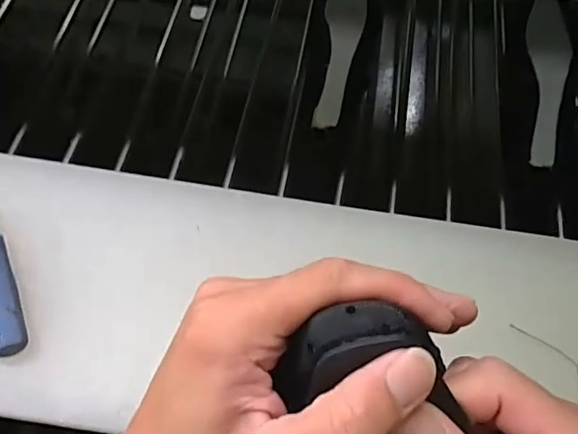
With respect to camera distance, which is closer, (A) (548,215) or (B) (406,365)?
(B) (406,365)

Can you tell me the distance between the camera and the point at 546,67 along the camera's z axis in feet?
2.015

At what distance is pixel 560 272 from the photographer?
51.3 cm

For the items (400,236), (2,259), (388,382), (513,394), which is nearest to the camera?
(388,382)

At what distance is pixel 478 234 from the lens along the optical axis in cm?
55.5

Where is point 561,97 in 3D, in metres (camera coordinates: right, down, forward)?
(0.324, -0.141, 0.607)

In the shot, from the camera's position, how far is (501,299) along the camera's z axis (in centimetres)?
51.0

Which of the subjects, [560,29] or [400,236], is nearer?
[400,236]

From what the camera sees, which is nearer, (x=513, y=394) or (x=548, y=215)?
(x=513, y=394)

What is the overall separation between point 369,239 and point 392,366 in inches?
15.18

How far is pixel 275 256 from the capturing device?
54.3cm

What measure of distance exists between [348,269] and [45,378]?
0.368 meters

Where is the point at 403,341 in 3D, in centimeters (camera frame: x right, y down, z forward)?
(4.1, 4.4, 18.4)

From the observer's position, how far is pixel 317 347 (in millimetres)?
186

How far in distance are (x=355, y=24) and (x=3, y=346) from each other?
508 mm

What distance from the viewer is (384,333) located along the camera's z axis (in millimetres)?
184

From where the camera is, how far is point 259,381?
186mm

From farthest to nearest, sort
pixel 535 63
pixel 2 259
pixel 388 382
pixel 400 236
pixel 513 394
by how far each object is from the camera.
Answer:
pixel 535 63 → pixel 400 236 → pixel 2 259 → pixel 513 394 → pixel 388 382

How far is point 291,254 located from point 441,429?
36.3 cm

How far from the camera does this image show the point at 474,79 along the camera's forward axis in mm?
679

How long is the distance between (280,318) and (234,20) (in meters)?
0.642

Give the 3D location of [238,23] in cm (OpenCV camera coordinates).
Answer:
(-7.1, -27.5, 74.8)

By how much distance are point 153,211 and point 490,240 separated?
350 mm
